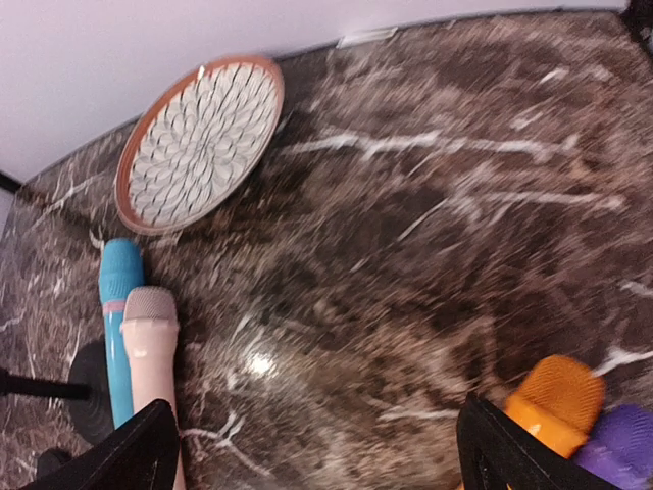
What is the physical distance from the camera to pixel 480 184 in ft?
0.728

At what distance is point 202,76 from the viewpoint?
34.8 cm

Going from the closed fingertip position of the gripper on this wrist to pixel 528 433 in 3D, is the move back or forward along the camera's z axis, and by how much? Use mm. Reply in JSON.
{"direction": "back", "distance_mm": 27}

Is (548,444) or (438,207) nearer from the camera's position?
(548,444)

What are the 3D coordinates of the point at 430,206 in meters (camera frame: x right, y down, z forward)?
(0.078, -0.027, 0.231)

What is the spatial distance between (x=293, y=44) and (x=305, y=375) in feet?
1.151

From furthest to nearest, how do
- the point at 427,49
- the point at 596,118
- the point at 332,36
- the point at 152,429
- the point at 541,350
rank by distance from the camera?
the point at 332,36
the point at 427,49
the point at 596,118
the point at 541,350
the point at 152,429

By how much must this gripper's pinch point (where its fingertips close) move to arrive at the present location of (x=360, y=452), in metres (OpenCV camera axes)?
(0.027, 0.077, 0.097)

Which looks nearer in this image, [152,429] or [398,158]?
[152,429]

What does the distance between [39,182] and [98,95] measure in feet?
0.926

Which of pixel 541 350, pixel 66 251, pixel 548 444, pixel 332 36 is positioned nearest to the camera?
pixel 548 444

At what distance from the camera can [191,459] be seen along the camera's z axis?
230mm

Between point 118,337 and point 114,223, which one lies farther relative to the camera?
point 114,223

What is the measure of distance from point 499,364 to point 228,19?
40.9cm

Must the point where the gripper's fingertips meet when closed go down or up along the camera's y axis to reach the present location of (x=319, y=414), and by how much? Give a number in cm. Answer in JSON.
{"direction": "down", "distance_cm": 5.8}

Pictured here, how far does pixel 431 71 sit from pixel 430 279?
18.4cm

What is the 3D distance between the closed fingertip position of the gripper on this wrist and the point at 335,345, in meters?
0.130

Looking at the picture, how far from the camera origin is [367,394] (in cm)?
20.3

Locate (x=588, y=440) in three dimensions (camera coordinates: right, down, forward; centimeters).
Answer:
(14.0, 10.0, 12.3)

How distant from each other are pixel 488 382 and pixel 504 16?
333 millimetres

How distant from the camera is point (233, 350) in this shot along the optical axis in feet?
0.819

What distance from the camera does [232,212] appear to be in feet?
0.971

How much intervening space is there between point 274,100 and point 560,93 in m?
0.244

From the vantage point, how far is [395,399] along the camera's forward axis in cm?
19.6

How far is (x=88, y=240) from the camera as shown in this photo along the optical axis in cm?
38.2

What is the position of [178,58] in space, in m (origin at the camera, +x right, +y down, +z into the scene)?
(-0.175, -0.235, 0.373)

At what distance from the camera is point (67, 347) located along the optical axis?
334 mm
